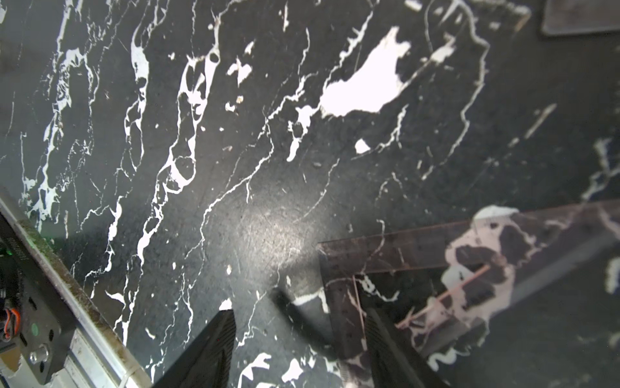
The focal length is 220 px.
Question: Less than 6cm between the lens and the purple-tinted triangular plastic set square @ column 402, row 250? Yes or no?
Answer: No

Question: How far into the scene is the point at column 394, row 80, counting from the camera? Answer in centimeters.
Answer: 9.2

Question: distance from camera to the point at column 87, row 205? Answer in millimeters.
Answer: 172

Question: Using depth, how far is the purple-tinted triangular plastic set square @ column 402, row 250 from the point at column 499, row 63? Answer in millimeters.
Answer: 75

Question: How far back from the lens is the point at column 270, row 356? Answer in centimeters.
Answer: 11.7

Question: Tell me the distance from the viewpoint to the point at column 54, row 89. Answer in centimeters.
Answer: 18.4

